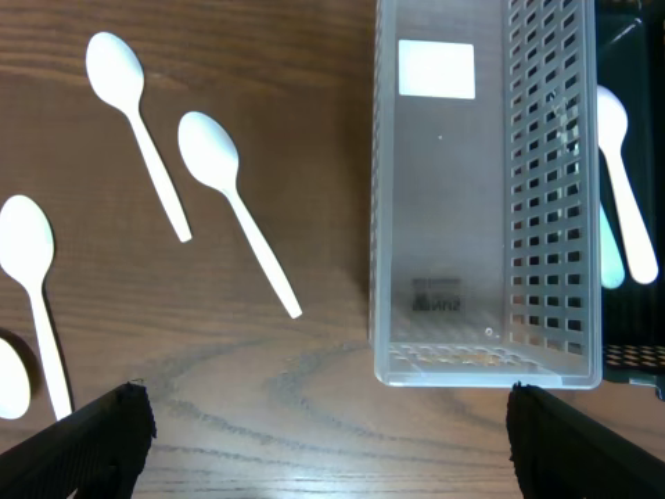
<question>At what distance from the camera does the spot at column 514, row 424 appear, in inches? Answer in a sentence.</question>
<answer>The distance from the camera to the spot at column 514, row 424 is 3.7 inches.</answer>
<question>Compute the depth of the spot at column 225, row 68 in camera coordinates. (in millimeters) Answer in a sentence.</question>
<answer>The spot at column 225, row 68 appears at a camera distance of 335 millimeters.</answer>
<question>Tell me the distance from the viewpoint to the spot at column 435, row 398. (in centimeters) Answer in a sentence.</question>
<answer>From the viewpoint of this photo, the spot at column 435, row 398 is 33.1 centimeters away.</answer>
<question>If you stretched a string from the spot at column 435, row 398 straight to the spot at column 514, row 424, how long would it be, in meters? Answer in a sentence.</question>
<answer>The actual distance between the spot at column 435, row 398 and the spot at column 514, row 424 is close to 0.251 meters.</answer>
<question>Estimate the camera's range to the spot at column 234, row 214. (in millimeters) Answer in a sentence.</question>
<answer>The z-distance from the camera to the spot at column 234, row 214 is 326 millimeters.</answer>
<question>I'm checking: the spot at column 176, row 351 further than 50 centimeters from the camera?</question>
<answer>no</answer>
